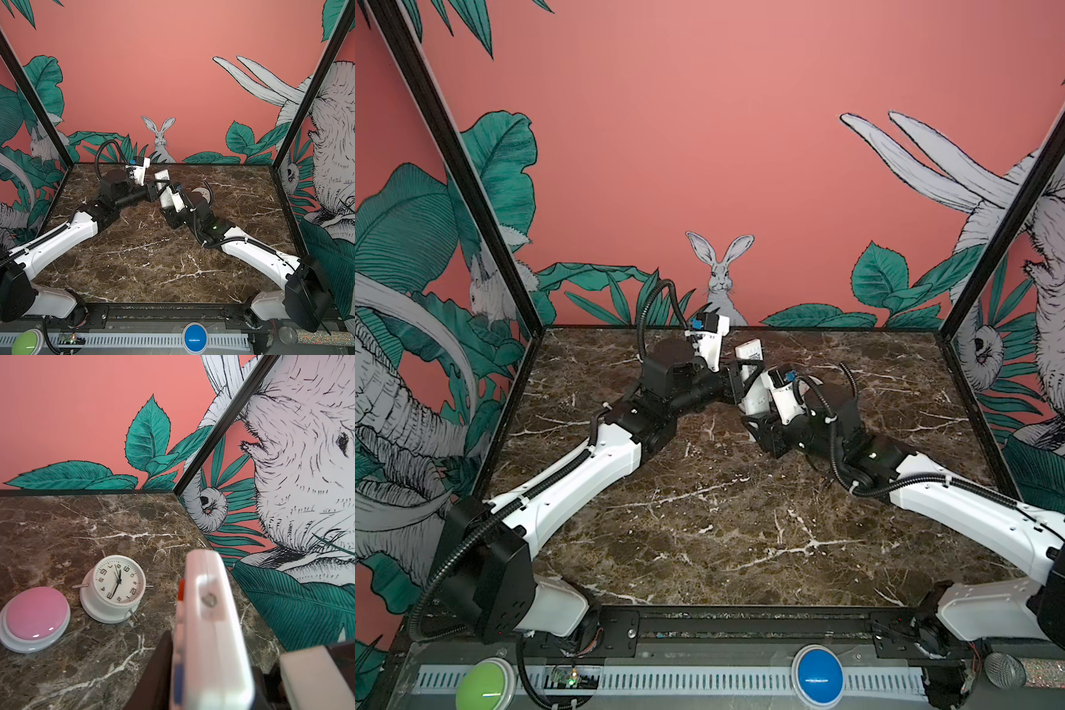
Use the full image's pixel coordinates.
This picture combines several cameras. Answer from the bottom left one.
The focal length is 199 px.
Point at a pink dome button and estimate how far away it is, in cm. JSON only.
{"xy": [35, 619], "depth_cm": 28.1}
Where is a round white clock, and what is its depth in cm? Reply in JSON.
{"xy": [114, 588], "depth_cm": 36.7}
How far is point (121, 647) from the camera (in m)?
0.35
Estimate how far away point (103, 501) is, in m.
0.54
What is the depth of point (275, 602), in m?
0.68
